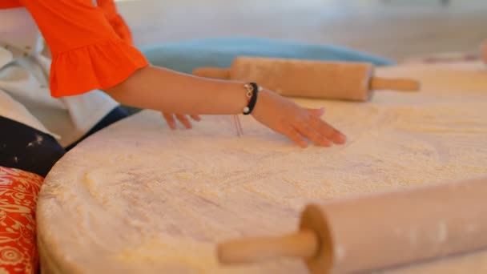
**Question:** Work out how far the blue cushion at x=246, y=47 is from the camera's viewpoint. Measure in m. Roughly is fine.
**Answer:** roughly 2.02 meters

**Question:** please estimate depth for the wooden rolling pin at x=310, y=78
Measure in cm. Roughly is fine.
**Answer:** roughly 150 centimeters

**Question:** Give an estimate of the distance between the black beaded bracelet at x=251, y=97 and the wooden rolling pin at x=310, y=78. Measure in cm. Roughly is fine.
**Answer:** roughly 28 centimeters

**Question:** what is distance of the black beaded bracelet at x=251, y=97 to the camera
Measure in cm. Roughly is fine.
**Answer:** roughly 125 centimeters

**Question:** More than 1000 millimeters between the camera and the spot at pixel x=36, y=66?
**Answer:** yes

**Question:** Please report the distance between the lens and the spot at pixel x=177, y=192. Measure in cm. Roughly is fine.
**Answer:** roughly 110 centimeters

